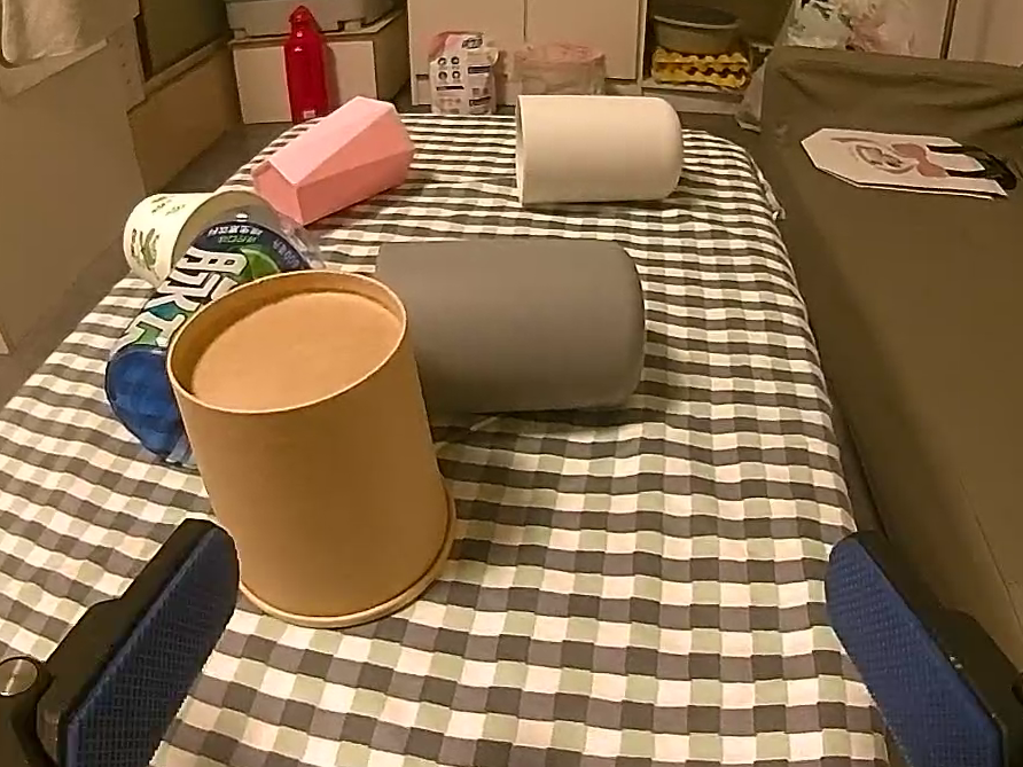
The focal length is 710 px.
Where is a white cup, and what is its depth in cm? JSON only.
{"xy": [596, 148], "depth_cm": 42.0}
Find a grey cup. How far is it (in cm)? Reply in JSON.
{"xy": [525, 326], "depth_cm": 25.6}
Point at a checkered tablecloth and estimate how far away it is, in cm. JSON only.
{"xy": [571, 702], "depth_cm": 18.9}
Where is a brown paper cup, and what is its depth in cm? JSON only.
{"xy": [313, 444], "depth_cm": 17.5}
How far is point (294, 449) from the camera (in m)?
0.174
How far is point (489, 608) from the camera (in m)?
0.218
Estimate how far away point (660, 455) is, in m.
0.271
